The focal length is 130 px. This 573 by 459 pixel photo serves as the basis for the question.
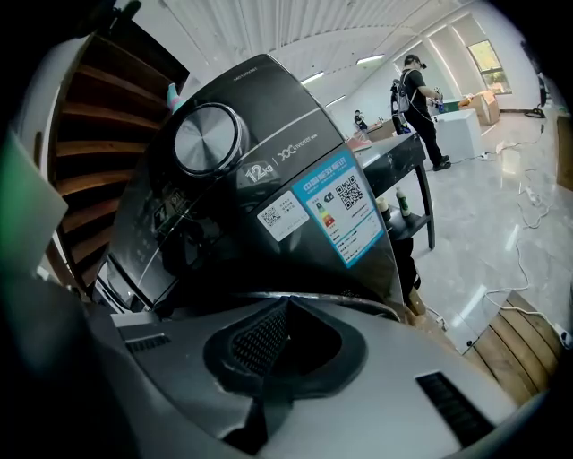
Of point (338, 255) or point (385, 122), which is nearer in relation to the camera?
point (338, 255)

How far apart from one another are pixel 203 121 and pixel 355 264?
20.8 cm

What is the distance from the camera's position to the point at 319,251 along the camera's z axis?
0.138 m

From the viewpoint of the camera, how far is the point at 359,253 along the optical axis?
14.7cm

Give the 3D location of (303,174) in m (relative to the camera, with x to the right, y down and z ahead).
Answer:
(0.013, -0.052, 0.115)

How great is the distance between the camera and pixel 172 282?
13.8 centimetres

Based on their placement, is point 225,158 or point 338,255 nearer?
point 225,158

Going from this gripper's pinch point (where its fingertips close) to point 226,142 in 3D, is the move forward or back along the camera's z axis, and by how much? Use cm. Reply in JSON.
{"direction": "back", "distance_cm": 2.0}

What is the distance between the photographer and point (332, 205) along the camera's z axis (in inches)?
4.96

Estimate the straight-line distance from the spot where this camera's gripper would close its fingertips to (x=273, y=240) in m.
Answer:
0.051

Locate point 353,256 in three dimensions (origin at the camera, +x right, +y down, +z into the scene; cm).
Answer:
(7.4, 2.8, 14.7)

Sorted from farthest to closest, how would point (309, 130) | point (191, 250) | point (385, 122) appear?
point (385, 122), point (191, 250), point (309, 130)

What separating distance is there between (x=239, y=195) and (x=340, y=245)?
4.42 inches

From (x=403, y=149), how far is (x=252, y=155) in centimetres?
71.8

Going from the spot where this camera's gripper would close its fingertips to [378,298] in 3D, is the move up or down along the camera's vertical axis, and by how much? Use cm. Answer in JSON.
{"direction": "down", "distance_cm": 5.8}

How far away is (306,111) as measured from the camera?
99mm

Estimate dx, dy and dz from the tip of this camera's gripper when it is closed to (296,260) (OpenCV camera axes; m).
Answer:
(0.015, -0.024, 0.031)

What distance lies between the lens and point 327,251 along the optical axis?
0.455ft

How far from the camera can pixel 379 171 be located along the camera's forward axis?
49.1cm

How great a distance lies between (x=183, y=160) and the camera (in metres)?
0.086

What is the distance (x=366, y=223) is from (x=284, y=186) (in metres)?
0.098

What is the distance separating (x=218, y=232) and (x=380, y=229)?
7.07 inches

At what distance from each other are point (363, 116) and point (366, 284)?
5419 millimetres

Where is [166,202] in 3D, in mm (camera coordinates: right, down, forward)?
(-125, -31, 108)

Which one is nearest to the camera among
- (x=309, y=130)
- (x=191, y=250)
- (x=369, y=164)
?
(x=309, y=130)

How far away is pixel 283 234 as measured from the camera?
12.8cm

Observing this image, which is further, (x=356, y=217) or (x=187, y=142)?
(x=356, y=217)
